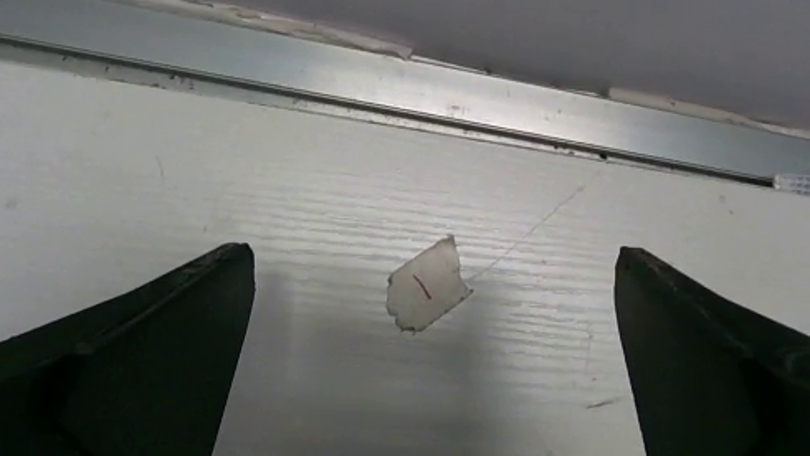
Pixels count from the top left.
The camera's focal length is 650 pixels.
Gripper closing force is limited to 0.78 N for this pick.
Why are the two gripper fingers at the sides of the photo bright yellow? They aren't yellow; the two gripper fingers are black or very dark.
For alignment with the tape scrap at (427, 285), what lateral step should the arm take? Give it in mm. left 3mm
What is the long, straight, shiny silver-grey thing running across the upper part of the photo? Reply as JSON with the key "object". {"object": "metal strip or rail"}
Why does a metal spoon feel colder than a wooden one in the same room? Metal conducts heat away from your hand faster than wood does.
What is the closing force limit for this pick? 0.78 N
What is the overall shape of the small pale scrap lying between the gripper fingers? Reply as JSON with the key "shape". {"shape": "irregular, roughly four-sided"}
